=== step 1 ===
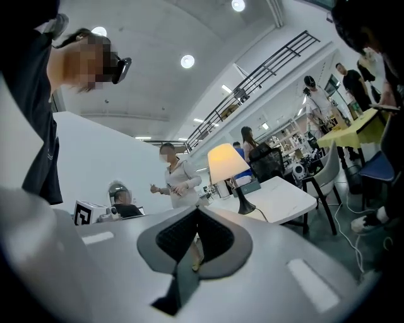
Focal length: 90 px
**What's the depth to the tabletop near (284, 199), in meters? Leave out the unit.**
0.32

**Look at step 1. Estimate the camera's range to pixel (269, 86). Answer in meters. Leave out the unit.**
2.10

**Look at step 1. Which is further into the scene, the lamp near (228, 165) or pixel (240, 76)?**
pixel (240, 76)

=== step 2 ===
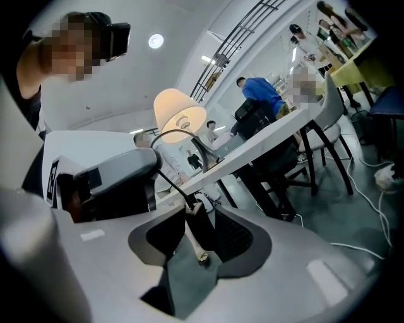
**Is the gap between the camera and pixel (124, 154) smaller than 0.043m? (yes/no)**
No.

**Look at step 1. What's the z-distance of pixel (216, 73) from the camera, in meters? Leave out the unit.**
3.40

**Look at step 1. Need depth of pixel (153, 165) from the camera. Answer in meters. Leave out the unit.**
2.38

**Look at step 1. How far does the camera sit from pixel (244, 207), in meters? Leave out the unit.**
0.43

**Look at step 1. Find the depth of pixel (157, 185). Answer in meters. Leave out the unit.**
2.23

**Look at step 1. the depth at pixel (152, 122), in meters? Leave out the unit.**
5.15

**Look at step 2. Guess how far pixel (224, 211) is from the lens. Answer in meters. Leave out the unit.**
0.09

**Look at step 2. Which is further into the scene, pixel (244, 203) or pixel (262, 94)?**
pixel (244, 203)

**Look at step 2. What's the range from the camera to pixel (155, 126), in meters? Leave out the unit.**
5.65

